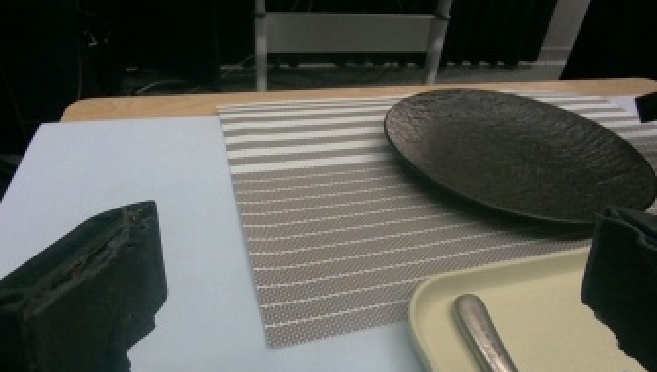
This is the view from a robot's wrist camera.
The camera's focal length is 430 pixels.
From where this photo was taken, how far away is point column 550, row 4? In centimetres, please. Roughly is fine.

241 cm

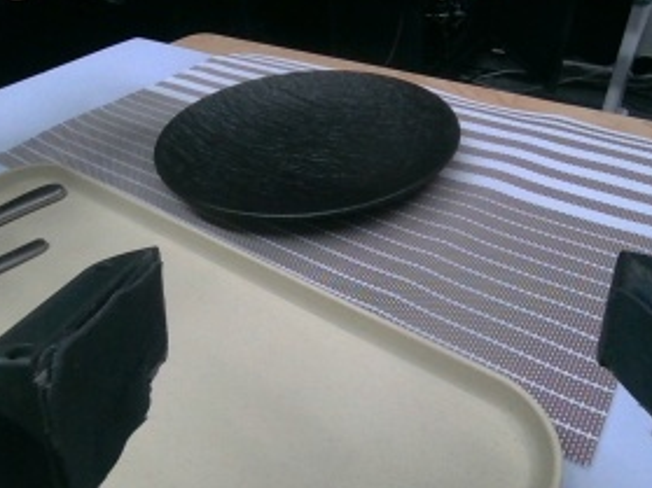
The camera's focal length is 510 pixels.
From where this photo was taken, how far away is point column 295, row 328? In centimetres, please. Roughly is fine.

24 cm

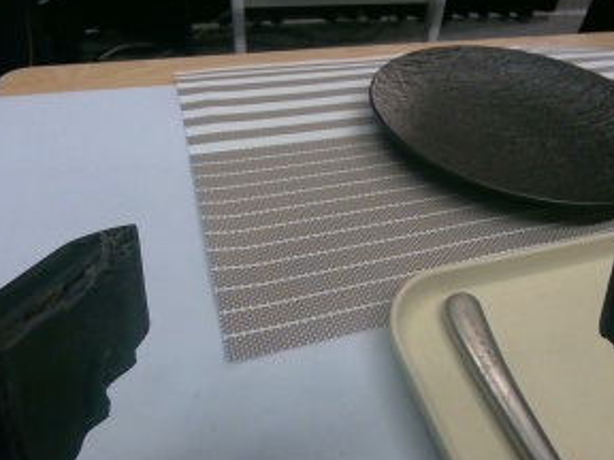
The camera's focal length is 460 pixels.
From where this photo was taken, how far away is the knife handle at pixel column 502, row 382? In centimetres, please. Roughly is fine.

18 cm

